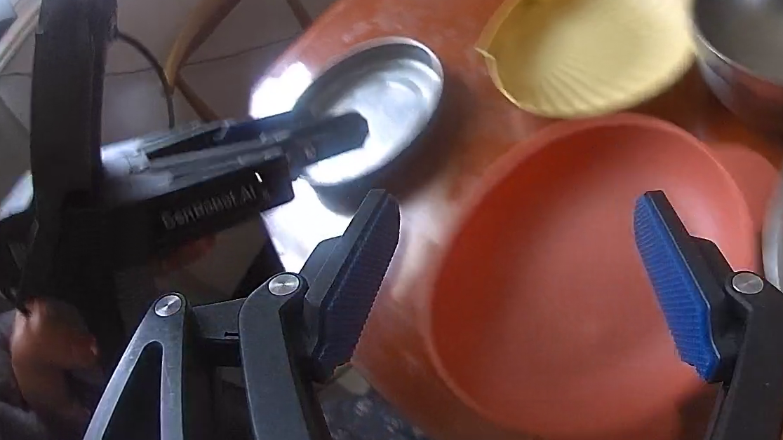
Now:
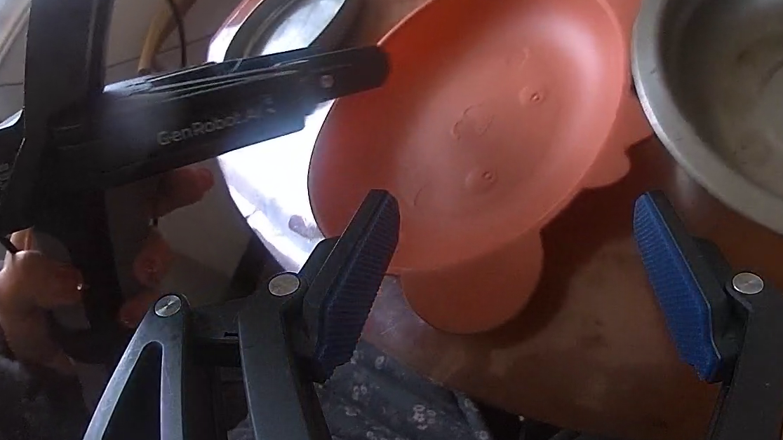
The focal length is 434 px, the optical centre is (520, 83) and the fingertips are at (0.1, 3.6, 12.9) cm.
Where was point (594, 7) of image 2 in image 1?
[718, 179]
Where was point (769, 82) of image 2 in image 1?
out of view
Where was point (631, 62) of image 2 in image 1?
[759, 253]
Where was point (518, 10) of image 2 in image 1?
[637, 161]
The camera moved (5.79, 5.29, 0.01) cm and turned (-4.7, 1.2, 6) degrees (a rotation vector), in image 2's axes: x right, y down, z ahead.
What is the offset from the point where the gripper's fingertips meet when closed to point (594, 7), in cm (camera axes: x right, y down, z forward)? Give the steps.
Match in image 1: (718, 179)
Lens distortion: too large to triangulate
Depth by eye ≈ 16.8 cm
Right of the camera = (x - centre x) * depth / focal length = (594 - 520) * 16.8 / 434 = 2.9 cm
Down from the camera = (y - centre y) * depth / focal length = (7 - 83) * 16.8 / 434 = -2.9 cm
From the fingertips = (right, down, depth) - fingertips = (2.9, -2.9, 16.8) - (0.1, 3.6, 12.9) = (2.8, -6.5, 3.9) cm
Between the fingers? no
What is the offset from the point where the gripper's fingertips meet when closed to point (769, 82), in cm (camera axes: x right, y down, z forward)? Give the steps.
Match in image 1: out of view, so can't triangulate
Depth by eye ≈ 16.0 cm
Right of the camera ≈ 10.4 cm
Down from the camera ≈ 0.0 cm
From the fingertips = (right, down, depth) - fingertips = (10.4, 0.0, 16.0) - (0.1, 3.6, 12.9) = (10.3, -3.6, 3.1) cm
Between the fingers? no
